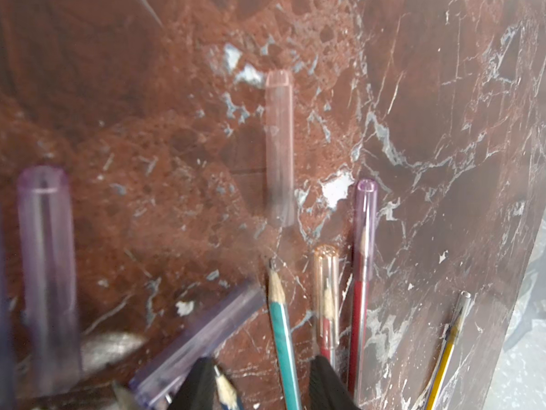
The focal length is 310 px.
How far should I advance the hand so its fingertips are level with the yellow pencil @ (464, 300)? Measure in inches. 6.1in.
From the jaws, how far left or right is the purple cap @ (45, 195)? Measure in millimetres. Left: 47mm.
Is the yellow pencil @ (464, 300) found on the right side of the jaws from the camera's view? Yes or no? Yes.
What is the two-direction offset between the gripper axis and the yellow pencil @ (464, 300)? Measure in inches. Right: 7.6in, then down: 4.8in.
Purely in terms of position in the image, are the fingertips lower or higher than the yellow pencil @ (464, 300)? Lower.
